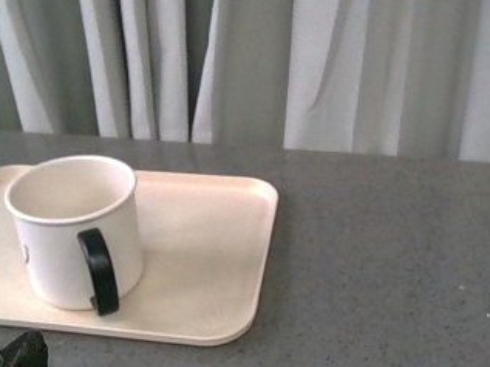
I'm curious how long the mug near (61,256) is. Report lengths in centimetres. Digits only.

12.1

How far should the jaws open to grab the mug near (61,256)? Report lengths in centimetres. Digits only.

8.4

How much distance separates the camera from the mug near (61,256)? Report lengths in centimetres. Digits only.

43.2

